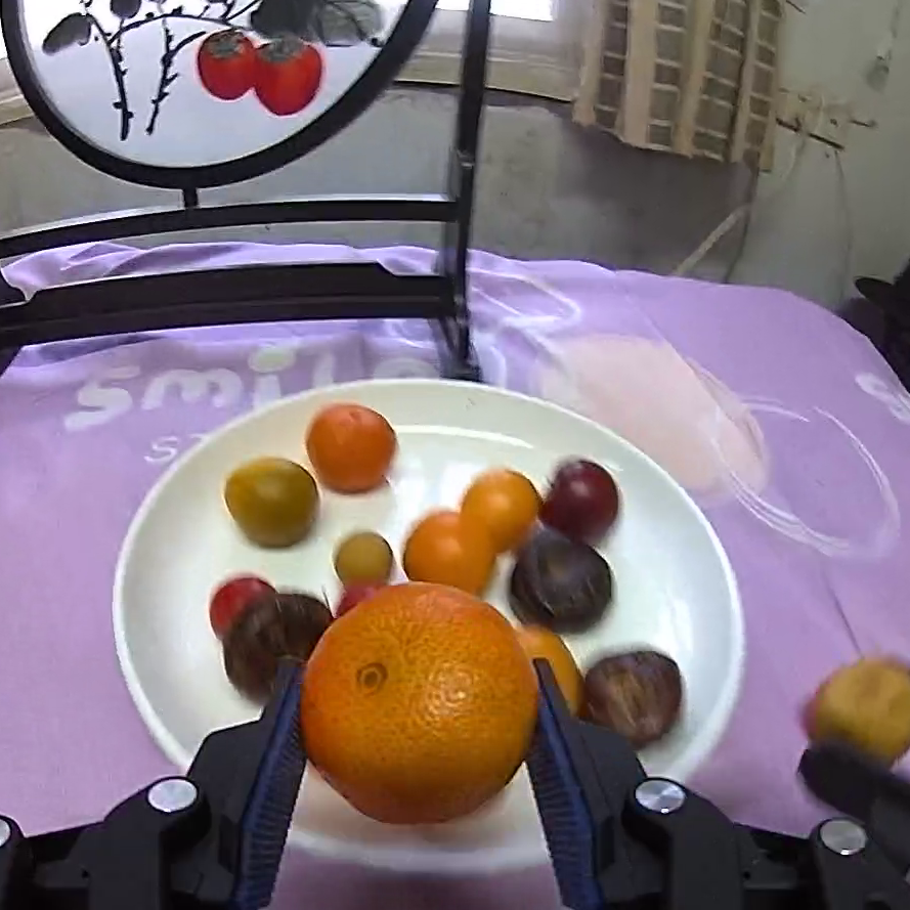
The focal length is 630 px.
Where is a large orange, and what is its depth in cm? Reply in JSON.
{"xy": [421, 701], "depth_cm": 9.3}
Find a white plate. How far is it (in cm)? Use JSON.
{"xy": [710, 566], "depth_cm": 25.5}
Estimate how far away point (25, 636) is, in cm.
23.5
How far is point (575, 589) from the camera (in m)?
0.244
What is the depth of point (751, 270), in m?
1.008
